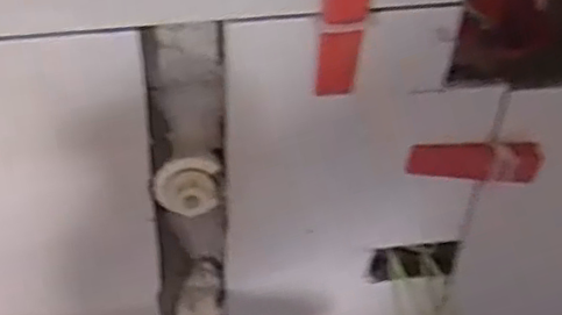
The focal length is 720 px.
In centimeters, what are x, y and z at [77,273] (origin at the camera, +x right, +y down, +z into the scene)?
(-12.9, 7.4, 44.0)

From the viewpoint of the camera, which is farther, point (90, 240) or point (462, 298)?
point (462, 298)

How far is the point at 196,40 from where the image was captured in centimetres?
36.9

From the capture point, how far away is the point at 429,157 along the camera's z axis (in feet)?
1.390

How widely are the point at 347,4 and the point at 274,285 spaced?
204 mm

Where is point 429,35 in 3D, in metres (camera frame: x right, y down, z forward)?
(0.074, -0.061, 0.376)

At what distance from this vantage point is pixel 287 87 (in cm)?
37.7

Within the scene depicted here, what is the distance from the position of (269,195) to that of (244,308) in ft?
0.322

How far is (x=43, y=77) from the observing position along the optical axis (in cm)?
34.6

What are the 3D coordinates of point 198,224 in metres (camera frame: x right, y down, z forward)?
(-0.053, 0.043, 0.456)

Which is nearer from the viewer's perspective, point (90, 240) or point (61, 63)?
point (61, 63)

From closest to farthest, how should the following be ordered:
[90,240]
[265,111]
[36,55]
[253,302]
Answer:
[36,55] < [265,111] < [90,240] < [253,302]

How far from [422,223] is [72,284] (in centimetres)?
22.6

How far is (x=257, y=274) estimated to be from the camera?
1.504ft

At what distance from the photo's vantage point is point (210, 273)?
465mm

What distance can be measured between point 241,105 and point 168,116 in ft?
0.140

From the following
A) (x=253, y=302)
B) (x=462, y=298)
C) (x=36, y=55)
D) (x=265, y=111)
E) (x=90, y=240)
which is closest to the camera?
(x=36, y=55)

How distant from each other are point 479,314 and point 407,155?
506 millimetres

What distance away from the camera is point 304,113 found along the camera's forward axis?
39.0 centimetres

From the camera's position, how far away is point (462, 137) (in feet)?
1.373

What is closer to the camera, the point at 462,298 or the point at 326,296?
the point at 326,296

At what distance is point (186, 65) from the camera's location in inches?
14.84

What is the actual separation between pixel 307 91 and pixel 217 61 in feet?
0.165
